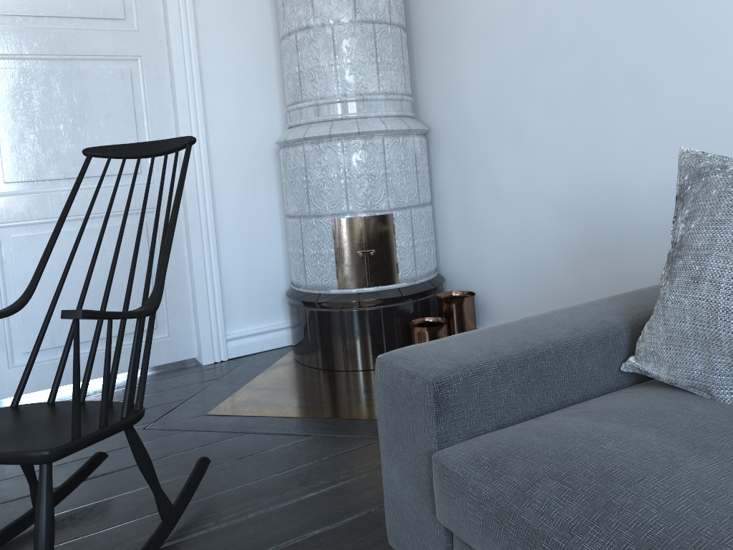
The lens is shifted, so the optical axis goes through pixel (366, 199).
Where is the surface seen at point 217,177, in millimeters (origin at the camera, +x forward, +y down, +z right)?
(3083, -107, -730)

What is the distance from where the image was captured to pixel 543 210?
2.43 meters

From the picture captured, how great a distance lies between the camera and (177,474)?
1.89 meters

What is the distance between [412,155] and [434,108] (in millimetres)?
314

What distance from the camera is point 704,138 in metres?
1.83

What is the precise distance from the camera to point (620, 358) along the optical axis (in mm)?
1320

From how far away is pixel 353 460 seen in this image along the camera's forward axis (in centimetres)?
188

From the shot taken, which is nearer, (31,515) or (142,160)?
(31,515)

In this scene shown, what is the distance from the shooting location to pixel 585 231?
2258mm

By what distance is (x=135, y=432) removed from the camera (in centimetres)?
149

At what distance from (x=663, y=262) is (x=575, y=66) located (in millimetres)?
734

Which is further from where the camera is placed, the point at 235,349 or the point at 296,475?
the point at 235,349

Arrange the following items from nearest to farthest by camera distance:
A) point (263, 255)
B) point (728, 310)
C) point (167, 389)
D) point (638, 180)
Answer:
1. point (728, 310)
2. point (638, 180)
3. point (167, 389)
4. point (263, 255)

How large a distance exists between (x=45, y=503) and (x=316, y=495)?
73 cm

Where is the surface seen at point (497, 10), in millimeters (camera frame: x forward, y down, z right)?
(2544, -764, 530)

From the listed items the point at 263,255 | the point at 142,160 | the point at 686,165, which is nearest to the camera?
the point at 686,165

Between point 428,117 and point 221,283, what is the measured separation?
129 centimetres

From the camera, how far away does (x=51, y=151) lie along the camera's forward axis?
279 centimetres

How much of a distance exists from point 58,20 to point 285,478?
2202 millimetres

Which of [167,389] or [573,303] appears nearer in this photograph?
[573,303]

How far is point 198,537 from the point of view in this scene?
1.54m

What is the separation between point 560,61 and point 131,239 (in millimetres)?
2035

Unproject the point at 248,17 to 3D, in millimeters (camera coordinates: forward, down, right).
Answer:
(3164, -914, -591)
